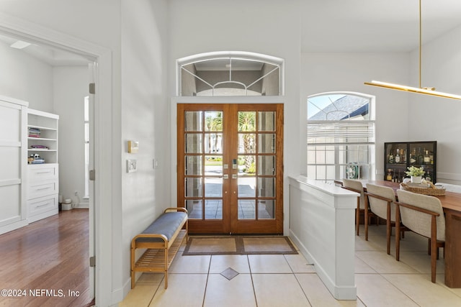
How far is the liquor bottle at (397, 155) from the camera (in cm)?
459.8
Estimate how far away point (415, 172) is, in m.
3.12
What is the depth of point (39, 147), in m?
4.44
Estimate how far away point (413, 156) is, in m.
4.37
